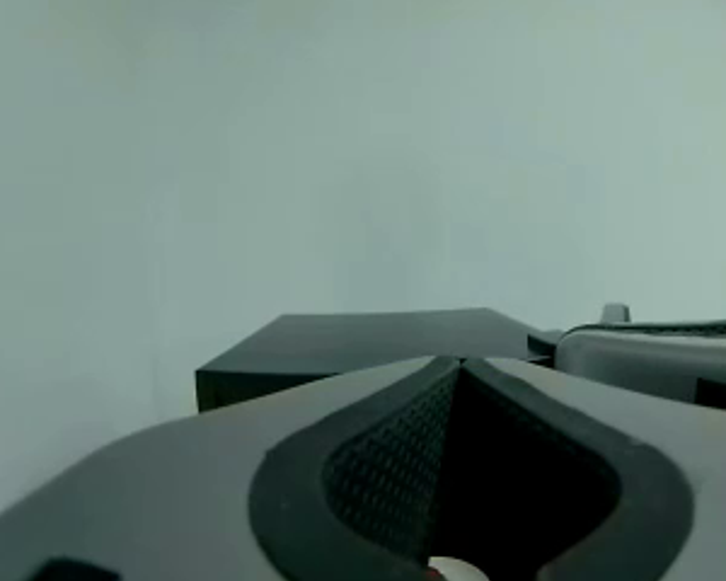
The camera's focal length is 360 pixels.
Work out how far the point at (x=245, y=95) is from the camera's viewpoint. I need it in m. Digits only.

0.851

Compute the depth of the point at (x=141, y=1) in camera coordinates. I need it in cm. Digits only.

81.0

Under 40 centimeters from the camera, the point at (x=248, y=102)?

No

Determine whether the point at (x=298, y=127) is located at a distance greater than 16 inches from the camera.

Yes

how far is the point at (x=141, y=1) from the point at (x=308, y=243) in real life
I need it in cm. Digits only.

87.4

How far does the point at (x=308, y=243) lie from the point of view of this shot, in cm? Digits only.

87.3

